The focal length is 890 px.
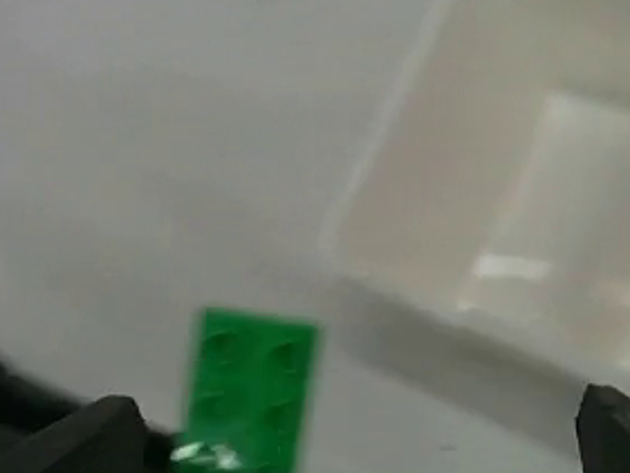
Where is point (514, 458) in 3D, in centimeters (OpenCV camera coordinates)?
(7.9, 8.8, 34.1)

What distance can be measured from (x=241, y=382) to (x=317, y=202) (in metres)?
0.218

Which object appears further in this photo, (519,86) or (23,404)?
(519,86)

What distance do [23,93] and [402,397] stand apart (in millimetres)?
347

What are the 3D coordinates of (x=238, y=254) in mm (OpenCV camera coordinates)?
(-37, 10, 449)

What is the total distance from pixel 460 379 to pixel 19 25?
41.3cm

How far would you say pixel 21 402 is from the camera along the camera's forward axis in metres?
0.248

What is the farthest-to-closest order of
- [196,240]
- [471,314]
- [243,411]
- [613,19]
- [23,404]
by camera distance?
[196,240]
[613,19]
[471,314]
[23,404]
[243,411]

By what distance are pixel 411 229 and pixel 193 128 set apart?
0.197 meters

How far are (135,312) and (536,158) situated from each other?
221 mm

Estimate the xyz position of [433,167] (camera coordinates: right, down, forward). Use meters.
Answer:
(0.046, -0.026, 0.340)

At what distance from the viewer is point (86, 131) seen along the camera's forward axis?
0.543 meters

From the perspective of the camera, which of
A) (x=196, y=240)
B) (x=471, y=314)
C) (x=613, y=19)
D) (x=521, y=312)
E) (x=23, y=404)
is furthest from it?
(x=196, y=240)

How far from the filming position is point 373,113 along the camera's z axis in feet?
1.442

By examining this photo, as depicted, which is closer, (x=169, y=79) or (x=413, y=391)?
(x=413, y=391)

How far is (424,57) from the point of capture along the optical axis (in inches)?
12.63

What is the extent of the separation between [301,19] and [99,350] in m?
0.207

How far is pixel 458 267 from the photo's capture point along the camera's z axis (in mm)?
371

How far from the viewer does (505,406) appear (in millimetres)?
350

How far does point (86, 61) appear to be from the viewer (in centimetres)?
56.7

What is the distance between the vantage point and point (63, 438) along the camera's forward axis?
12.3cm

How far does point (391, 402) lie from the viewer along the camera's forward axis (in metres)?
0.377
